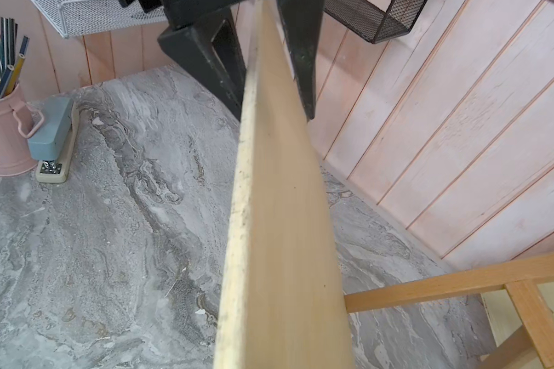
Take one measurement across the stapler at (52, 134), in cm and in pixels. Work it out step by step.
True size ≈ 13.9 cm
Edges: (43, 182), (60, 97)
Apparent size = √((60 − 43)² + (182 − 97)²) = 87 px
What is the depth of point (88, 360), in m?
0.348
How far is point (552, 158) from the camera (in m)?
0.418
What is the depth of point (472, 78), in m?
0.444
